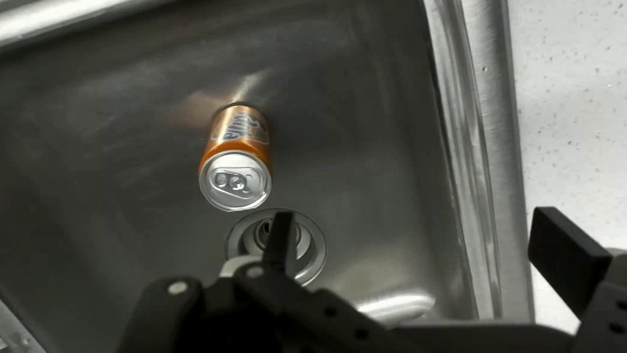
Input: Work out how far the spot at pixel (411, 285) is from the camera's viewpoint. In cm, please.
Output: About 51.1 cm
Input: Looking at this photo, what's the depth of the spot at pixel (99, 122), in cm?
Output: About 41.3 cm
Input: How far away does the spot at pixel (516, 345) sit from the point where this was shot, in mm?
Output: About 86 mm
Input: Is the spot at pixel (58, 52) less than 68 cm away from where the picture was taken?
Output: Yes
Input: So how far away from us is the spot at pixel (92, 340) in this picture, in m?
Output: About 0.440 m
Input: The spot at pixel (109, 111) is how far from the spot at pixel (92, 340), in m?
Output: About 0.225 m
